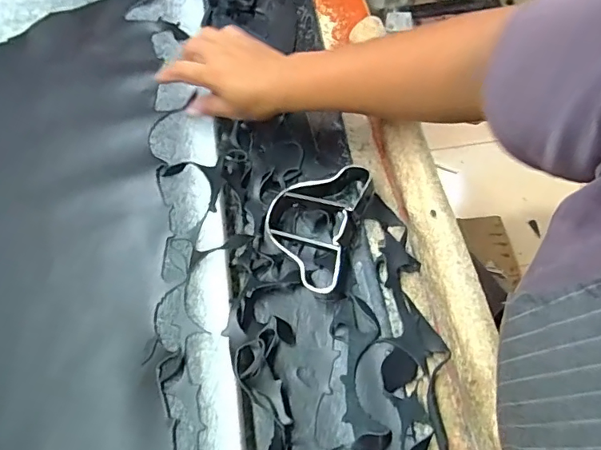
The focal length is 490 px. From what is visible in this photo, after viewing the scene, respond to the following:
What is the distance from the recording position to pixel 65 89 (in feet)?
1.953

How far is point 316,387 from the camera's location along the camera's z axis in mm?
458

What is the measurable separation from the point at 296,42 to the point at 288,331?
0.388 meters

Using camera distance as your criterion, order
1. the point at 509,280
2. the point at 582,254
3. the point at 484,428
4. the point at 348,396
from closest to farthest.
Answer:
the point at 582,254, the point at 484,428, the point at 348,396, the point at 509,280

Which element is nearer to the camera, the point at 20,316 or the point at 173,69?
the point at 20,316

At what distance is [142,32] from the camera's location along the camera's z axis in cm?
64.1

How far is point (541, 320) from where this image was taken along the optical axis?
0.255 m

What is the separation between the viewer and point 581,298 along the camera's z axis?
0.231m

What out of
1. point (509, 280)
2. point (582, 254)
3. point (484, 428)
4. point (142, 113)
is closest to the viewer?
point (582, 254)

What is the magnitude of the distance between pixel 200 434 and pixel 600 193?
1.131ft

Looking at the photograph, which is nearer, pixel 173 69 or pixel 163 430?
pixel 163 430

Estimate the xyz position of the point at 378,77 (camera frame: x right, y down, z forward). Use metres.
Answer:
(0.073, -0.137, 0.457)

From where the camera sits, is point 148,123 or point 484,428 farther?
point 148,123

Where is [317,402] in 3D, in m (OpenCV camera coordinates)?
(0.016, 0.162, 0.452)

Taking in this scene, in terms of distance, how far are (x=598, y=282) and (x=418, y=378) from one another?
0.243 m

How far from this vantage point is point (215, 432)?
41.3cm

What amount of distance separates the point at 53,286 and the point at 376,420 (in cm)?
32.7

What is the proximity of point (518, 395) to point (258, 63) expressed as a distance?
0.385 m

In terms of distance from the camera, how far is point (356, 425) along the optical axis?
43.6 cm

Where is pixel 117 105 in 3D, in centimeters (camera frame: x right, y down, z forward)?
(-21.0, -13.7, 57.9)

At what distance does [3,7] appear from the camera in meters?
0.670

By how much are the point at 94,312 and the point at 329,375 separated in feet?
0.744

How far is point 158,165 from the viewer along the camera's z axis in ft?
1.756
